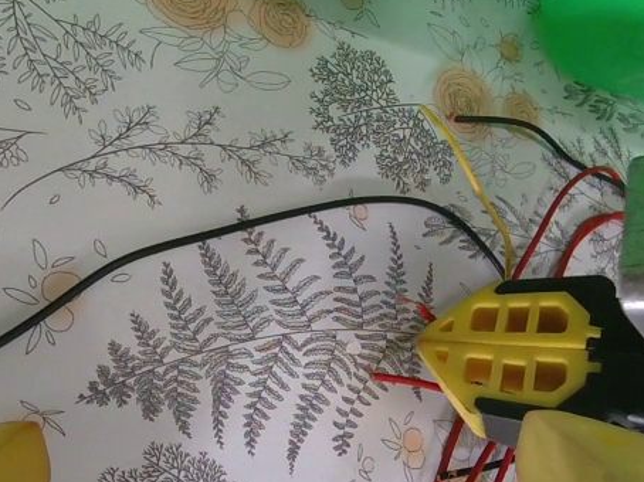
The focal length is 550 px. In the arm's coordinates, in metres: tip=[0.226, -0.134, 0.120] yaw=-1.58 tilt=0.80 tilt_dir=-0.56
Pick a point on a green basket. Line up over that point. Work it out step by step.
Green basket: at (630, 20)
Going straight down, the gripper lands at: (132, 402)
Error right in the picture ~ 0.215 m
Error up in the picture ~ 0.169 m
Picture right, in the arm's axes = (cos(yaw), sin(yaw)) = (cos(-1.58), sin(-1.58)) = (-0.009, -1.000)
Picture up, in the arm's axes = (-sin(yaw), cos(yaw)) = (1.000, -0.009)
Move = error right * picture right + error up * picture up = 0.215 * (-0.009, -1.000) + 0.169 * (1.000, -0.009) = (0.167, -0.217) m
Target = tip + move = (0.226, -0.134) + (0.167, -0.217) = (0.393, -0.351) m
Distance to move = sqrt(0.167**2 + (-0.217)**2) = 0.274 m
Lined up to begin with (within 0.02 m)? 0.274 >= 0.02, so no
